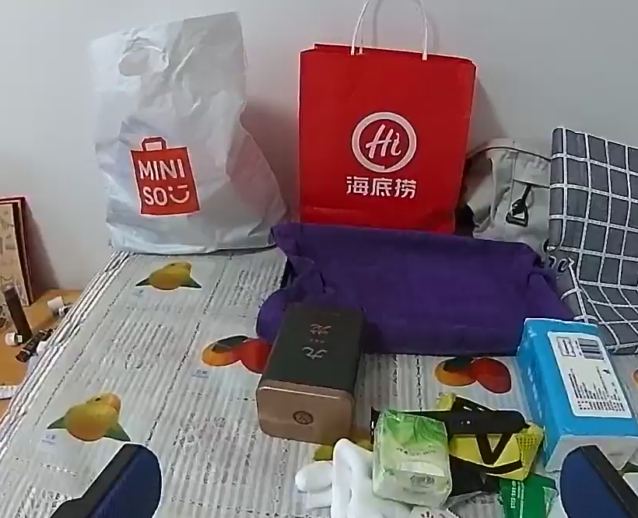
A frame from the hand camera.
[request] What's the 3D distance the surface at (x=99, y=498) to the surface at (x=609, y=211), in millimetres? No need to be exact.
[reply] That's roughly 676 mm.
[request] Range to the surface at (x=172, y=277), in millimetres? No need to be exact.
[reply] Roughly 608 mm.
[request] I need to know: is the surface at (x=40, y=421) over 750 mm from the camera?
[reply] Nope
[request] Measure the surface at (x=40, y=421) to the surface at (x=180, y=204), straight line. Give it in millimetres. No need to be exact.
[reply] Best guess: 311 mm.
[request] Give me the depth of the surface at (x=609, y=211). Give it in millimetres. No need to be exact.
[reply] I'd say 574 mm.
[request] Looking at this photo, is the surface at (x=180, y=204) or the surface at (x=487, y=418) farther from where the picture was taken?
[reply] The surface at (x=180, y=204) sits farther back.
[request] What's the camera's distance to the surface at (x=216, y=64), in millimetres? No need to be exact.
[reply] I'd say 512 mm.
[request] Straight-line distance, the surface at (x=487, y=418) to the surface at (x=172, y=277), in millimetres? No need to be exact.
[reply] approx 426 mm
